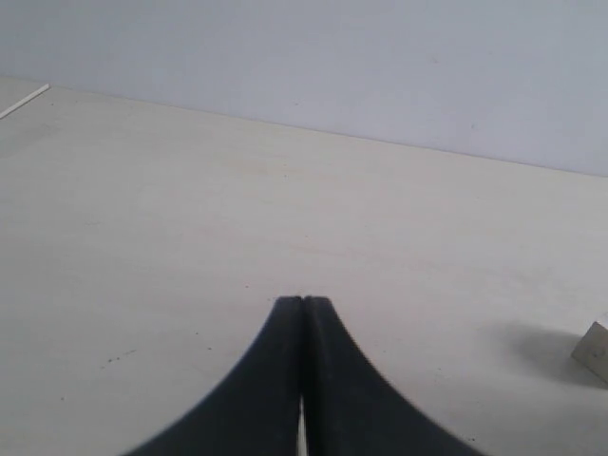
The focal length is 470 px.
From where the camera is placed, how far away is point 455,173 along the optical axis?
24.96 inches

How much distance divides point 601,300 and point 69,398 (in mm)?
458

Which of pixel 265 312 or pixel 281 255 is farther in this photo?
pixel 281 255

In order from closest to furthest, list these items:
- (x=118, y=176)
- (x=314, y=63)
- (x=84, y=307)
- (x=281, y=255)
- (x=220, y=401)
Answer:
1. (x=220, y=401)
2. (x=84, y=307)
3. (x=281, y=255)
4. (x=118, y=176)
5. (x=314, y=63)

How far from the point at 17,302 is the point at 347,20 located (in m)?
0.475

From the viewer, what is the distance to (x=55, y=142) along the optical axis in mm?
537

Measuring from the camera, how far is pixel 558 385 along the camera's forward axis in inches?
14.02

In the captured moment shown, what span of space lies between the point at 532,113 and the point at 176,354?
56.8 cm

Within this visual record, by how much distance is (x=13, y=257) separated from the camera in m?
0.378

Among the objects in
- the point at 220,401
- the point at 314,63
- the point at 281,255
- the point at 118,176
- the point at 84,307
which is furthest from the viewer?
the point at 314,63

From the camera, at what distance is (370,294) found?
40.8 centimetres

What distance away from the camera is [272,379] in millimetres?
78

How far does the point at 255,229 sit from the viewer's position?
460 mm

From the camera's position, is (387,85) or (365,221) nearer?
(365,221)

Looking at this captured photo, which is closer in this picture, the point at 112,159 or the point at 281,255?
the point at 281,255

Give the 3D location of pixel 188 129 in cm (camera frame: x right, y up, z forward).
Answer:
(-15.0, 10.2, 61.8)

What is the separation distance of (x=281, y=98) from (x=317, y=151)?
0.098 m

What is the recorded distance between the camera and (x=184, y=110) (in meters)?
0.668

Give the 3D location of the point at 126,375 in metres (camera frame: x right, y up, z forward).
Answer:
(-0.114, -0.109, 0.306)

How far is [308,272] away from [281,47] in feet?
1.099

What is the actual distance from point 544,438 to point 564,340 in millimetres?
109

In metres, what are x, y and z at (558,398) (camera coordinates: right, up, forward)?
(0.187, -0.140, 0.346)

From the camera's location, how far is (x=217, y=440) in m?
0.060
